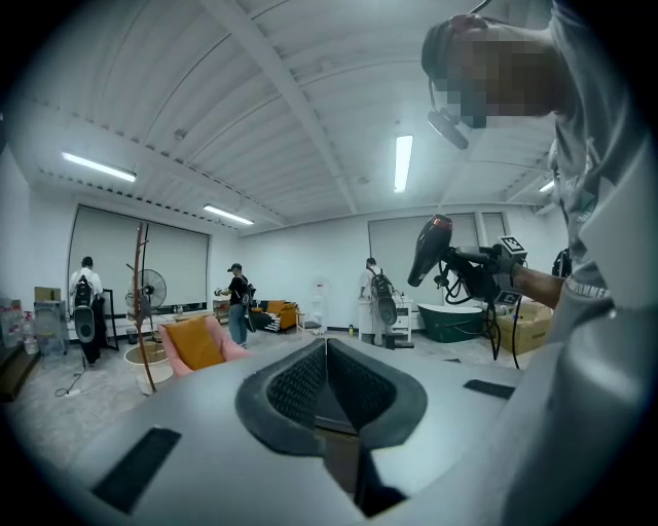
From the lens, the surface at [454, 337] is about 215 cm away.
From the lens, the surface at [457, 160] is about 170 cm away.
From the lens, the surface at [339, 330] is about 345 cm away.
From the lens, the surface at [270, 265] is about 426 cm away.
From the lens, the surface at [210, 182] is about 203 cm away.
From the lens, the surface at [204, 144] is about 133 cm away.
